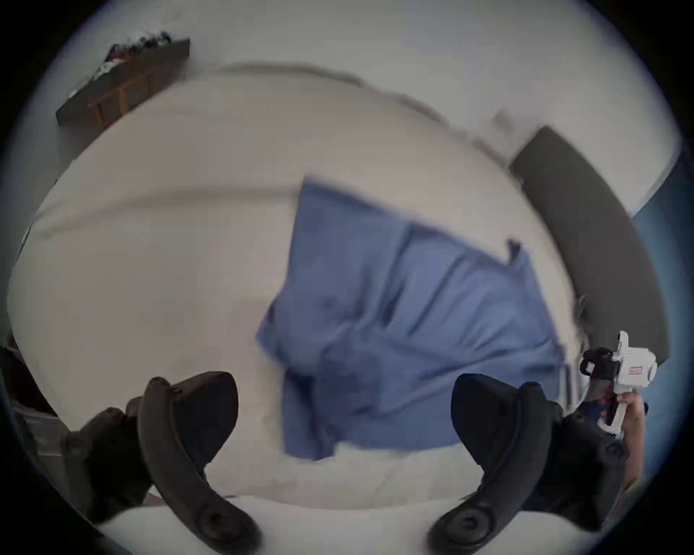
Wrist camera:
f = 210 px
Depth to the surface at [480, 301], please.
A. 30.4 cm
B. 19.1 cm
A. 30.4 cm
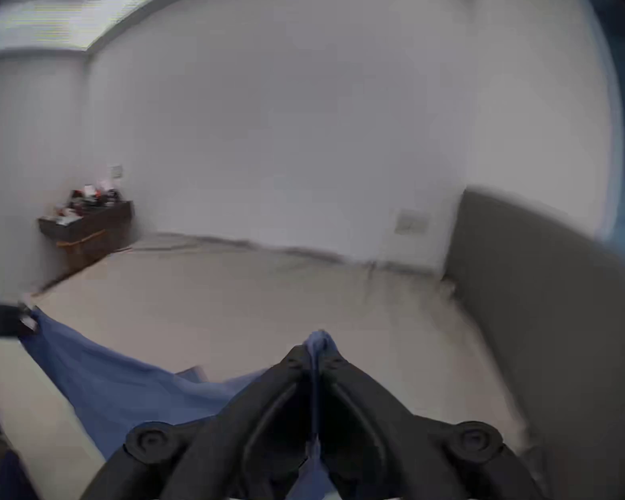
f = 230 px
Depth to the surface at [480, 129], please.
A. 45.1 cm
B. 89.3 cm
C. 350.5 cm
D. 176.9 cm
B. 89.3 cm
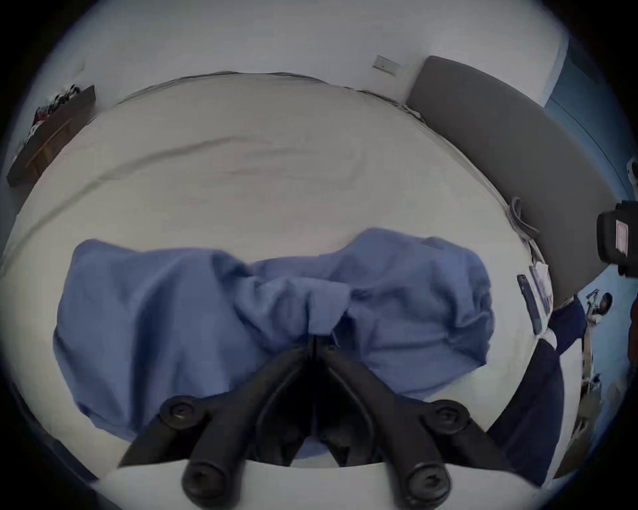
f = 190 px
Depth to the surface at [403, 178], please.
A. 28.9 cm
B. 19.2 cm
A. 28.9 cm
